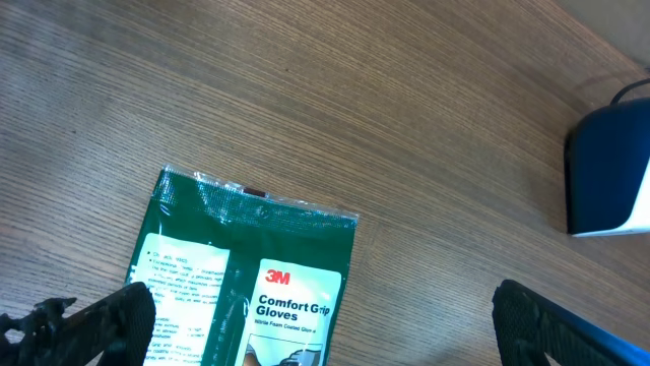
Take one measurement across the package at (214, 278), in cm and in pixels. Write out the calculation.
Actual size ~ 13.6 cm
Opposite edges: (132, 259), (338, 309)
Apparent size = sqrt((338 - 132)**2 + (309 - 259)**2) = 212 px
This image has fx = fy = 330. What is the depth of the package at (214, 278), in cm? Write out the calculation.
Depth = focal length * actual size / apparent size = 330 * 13.6 / 212 = 21.2 cm
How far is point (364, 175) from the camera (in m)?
0.257
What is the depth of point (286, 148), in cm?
23.9
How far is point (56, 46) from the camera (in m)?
0.201
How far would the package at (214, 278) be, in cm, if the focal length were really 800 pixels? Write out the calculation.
Depth = focal length * actual size / apparent size = 800 * 13.6 / 212 = 51.3 cm
